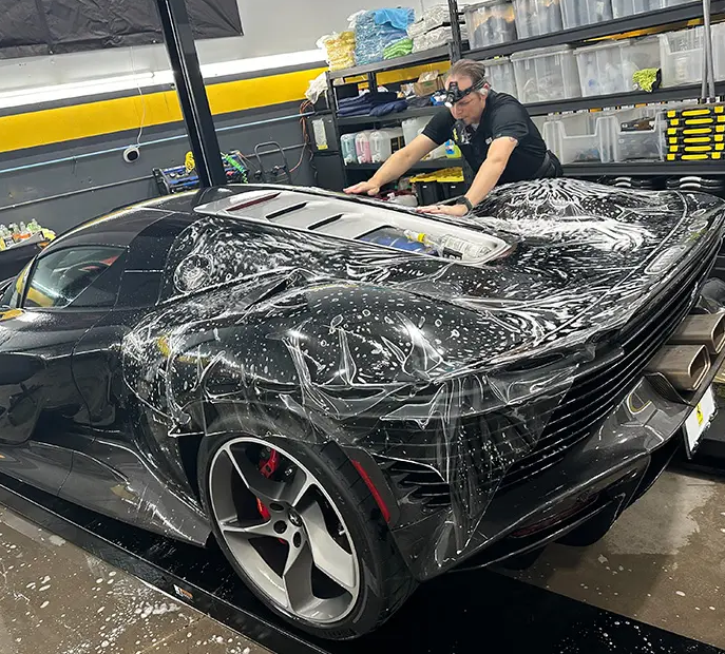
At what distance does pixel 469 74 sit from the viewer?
11.7 feet

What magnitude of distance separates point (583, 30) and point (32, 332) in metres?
3.61

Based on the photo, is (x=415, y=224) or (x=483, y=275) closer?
(x=483, y=275)

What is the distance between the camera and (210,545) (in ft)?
7.23

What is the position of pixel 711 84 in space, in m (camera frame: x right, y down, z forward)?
(1.84, -1.28, 3.60)

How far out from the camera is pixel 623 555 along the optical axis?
2.00 m

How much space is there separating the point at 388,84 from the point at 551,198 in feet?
15.9

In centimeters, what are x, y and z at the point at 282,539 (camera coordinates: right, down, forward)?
(-21, 56, 179)

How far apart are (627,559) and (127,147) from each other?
5844 millimetres

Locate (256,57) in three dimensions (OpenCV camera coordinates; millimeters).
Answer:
(-1166, -2978, 7465)

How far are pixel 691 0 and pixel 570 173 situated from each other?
1.23 metres

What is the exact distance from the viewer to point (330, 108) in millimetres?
6855

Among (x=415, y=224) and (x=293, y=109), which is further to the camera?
(x=293, y=109)

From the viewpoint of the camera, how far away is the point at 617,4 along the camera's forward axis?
4.01 metres

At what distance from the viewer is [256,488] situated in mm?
1719

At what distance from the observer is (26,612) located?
2195 millimetres

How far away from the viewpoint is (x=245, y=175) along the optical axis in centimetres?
680

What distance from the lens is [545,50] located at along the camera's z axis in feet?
14.9

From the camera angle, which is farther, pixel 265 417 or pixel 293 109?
pixel 293 109

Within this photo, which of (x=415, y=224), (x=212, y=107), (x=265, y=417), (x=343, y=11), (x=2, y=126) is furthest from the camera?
(x=343, y=11)

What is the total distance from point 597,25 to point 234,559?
3.77 metres

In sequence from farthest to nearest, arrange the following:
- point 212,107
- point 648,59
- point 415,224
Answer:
point 212,107
point 648,59
point 415,224

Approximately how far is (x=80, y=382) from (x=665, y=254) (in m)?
1.75
